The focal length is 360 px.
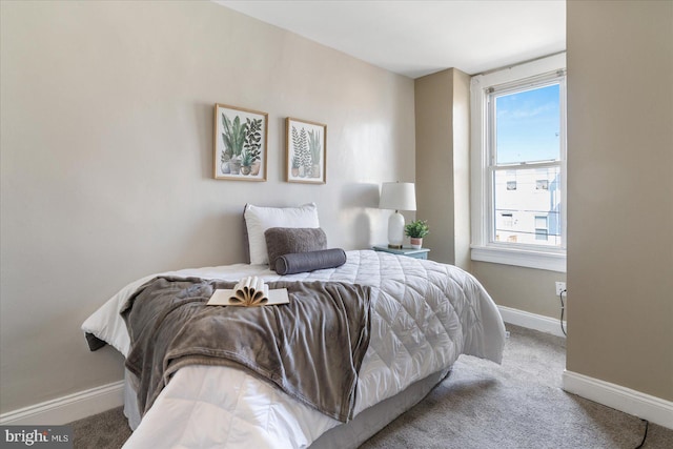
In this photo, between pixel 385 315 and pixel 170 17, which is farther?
pixel 170 17

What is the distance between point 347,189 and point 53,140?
2137 mm

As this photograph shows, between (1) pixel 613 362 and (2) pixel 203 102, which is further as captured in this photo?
(2) pixel 203 102

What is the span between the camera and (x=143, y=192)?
83.9 inches

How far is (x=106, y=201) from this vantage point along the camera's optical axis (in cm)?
200

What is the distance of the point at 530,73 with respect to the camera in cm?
331

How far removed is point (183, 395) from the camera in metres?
1.03

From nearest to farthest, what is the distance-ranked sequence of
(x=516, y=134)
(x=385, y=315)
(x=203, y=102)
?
(x=385, y=315) < (x=203, y=102) < (x=516, y=134)

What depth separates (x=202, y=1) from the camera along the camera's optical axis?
2.34 meters

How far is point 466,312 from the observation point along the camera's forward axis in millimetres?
2156

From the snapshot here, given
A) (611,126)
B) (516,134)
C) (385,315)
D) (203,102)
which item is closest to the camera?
(385,315)

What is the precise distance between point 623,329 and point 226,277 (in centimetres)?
219

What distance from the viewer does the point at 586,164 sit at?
2.07 meters

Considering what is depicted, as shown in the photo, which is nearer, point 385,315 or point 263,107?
point 385,315

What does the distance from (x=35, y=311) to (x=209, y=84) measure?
164 centimetres

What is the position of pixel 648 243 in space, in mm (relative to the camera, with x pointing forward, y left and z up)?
(1861, -1624, -99)

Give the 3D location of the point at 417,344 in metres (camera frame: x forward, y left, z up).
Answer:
(1.82, -0.41, -0.61)

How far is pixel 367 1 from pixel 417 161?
5.98 feet

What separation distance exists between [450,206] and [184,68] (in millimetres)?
2634

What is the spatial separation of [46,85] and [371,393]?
2.19 m

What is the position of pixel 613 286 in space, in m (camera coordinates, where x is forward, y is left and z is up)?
(1.98, -1.54, -0.34)

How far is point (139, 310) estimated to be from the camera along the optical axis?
61.6 inches

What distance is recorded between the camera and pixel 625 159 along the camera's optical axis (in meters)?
1.94
